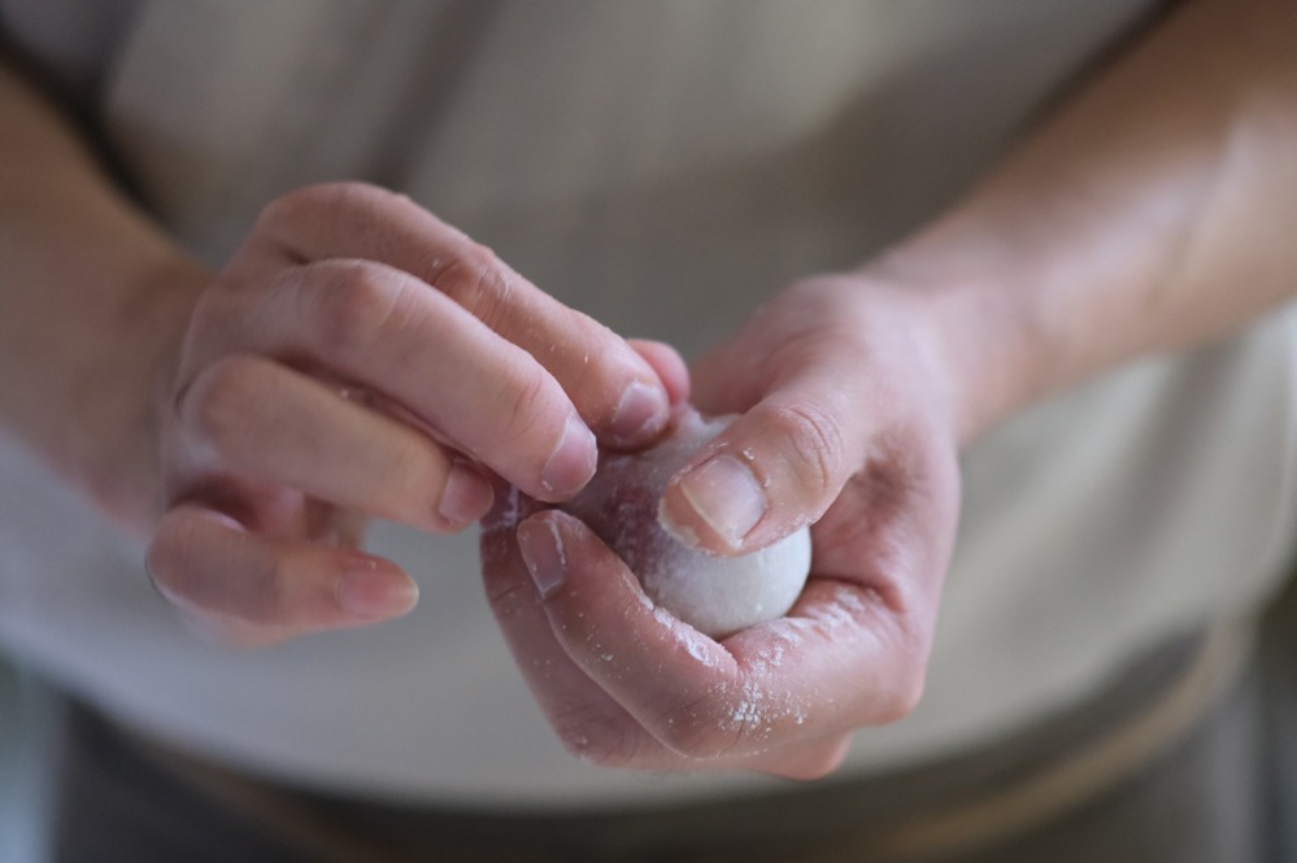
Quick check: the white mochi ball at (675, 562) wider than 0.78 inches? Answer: yes
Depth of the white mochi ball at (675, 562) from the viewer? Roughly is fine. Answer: From the lens, the white mochi ball at (675, 562) is about 14 inches away.
